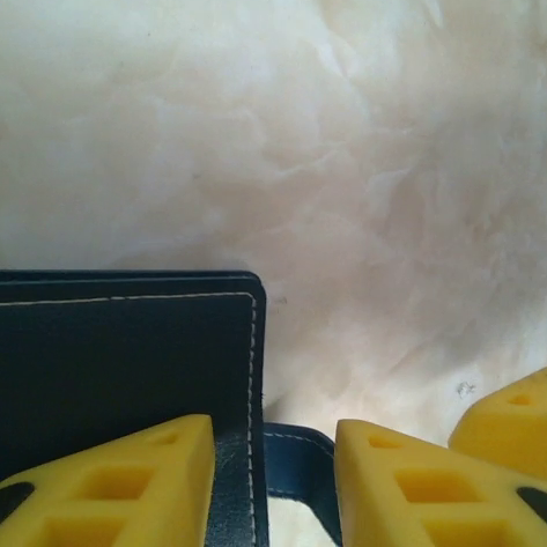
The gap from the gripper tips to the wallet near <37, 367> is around 4.7 cm.
